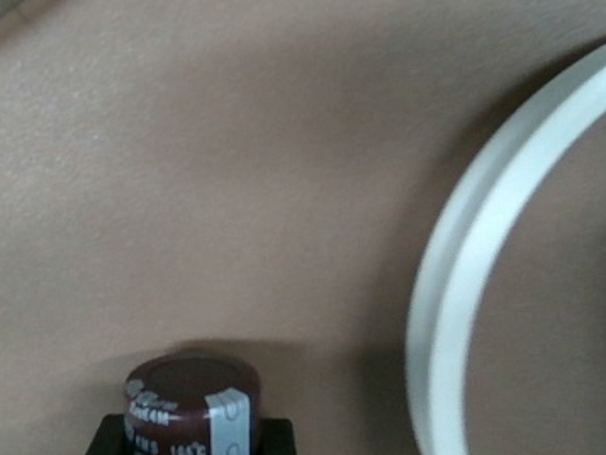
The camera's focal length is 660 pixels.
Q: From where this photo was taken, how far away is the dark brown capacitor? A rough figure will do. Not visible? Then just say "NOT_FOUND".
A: The camera is 13 cm from the dark brown capacitor.
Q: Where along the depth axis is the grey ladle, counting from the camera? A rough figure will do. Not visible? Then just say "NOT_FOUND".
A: NOT_FOUND
